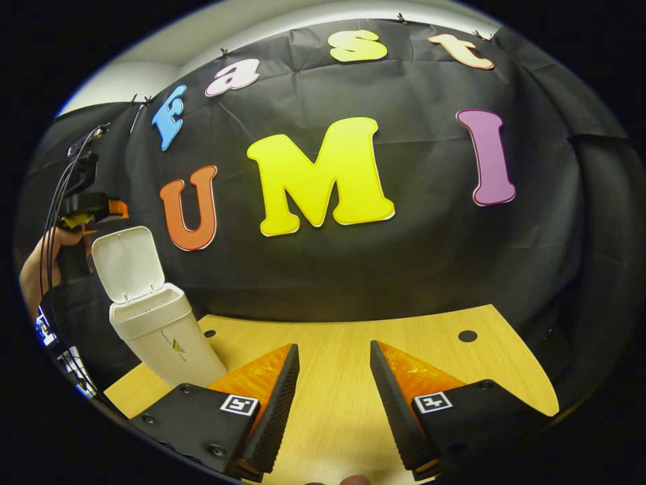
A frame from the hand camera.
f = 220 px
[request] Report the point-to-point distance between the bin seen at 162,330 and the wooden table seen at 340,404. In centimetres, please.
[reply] 42.6
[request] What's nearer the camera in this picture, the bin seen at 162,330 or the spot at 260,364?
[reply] spot at 260,364
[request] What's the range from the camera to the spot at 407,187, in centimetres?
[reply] 47.8
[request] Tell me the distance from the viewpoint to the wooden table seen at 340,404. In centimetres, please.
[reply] 33.1
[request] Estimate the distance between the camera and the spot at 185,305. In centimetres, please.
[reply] 39.4
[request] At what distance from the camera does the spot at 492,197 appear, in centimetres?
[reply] 42.7
